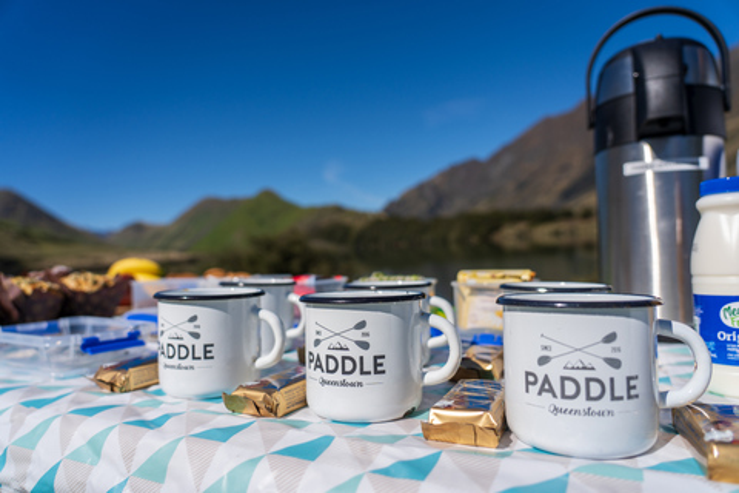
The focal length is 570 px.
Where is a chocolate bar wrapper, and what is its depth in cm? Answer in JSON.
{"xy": [468, 415], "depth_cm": 33.9}
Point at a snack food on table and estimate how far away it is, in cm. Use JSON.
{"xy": [270, 395], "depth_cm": 38.9}
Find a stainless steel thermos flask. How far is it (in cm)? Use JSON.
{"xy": [655, 156], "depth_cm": 58.4}
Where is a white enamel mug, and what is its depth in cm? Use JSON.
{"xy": [590, 372], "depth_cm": 31.5}
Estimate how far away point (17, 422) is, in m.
0.412
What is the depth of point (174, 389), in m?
0.428
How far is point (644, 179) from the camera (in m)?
0.590
